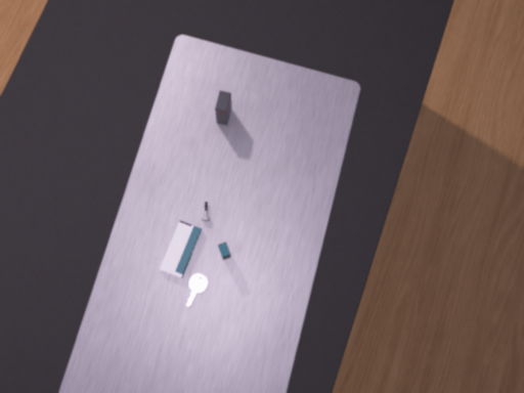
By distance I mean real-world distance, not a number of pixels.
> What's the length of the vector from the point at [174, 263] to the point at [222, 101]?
0.231 m.
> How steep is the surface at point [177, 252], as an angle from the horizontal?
0 degrees.
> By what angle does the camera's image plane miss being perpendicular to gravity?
11 degrees.
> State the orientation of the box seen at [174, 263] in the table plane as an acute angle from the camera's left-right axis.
69 degrees.
